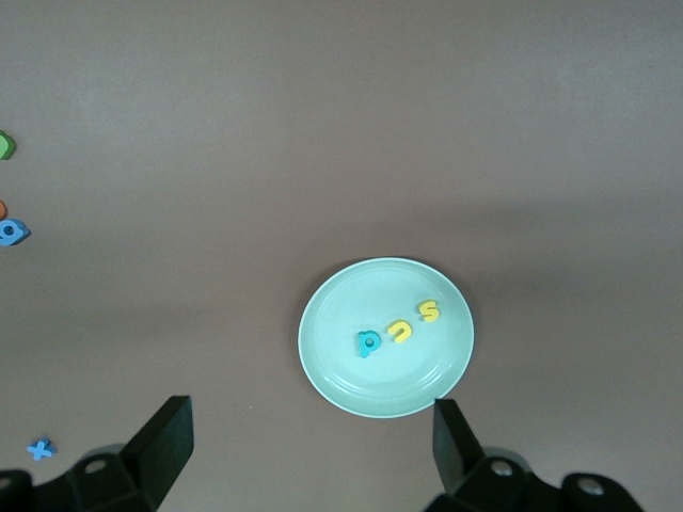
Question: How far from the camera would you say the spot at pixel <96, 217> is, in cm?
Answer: 44.7 cm

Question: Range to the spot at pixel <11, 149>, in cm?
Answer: 42.4 cm

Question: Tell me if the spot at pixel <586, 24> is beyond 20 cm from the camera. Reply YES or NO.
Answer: YES

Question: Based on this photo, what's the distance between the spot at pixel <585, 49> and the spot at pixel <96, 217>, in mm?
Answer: 540 mm

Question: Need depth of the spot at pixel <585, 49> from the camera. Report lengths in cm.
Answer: 41.1 cm

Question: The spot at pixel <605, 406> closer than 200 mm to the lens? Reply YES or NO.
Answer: NO

